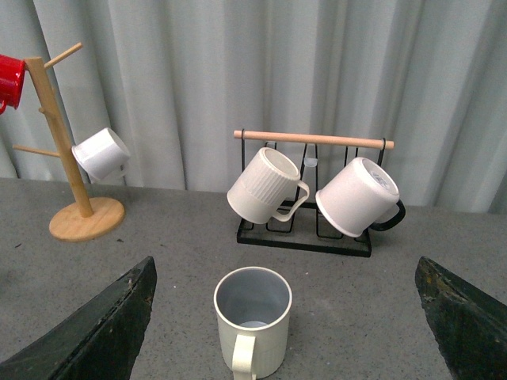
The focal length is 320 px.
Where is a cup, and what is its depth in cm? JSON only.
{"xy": [251, 320], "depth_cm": 40.7}
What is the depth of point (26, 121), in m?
0.66
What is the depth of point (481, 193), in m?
0.62
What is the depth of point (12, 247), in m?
0.53
